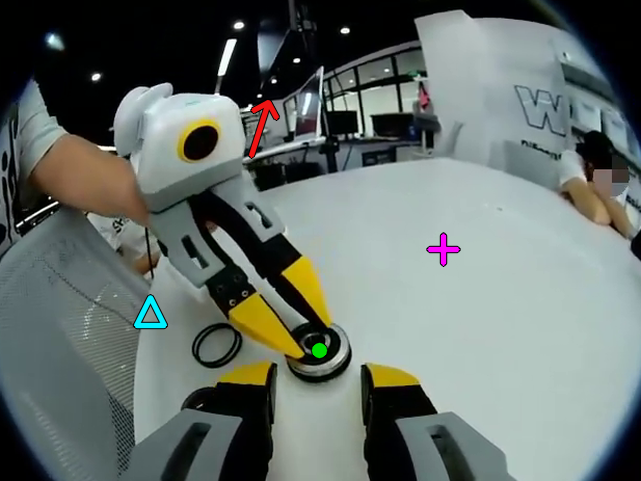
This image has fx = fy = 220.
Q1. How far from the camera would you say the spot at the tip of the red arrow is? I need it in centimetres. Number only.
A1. 385.6

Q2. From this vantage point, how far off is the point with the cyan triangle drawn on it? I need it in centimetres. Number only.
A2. 18.6

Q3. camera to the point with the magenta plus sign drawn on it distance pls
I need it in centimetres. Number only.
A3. 22.9

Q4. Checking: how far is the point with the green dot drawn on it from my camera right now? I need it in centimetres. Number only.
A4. 11.8

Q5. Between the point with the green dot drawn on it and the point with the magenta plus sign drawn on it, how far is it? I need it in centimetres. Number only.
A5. 19.0

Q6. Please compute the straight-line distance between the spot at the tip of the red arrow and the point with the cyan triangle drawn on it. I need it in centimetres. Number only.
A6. 481.1

